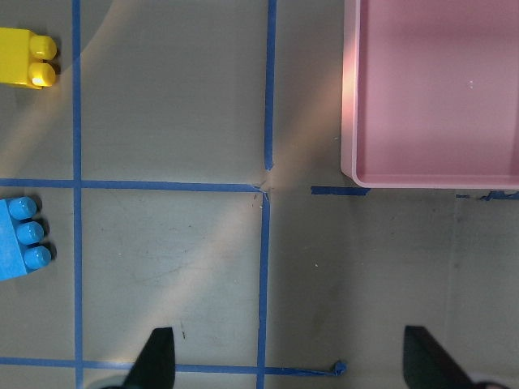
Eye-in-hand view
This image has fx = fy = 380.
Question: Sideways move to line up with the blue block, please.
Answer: Something like 304 millimetres left.

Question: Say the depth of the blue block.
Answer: The blue block sits about 453 millimetres away.

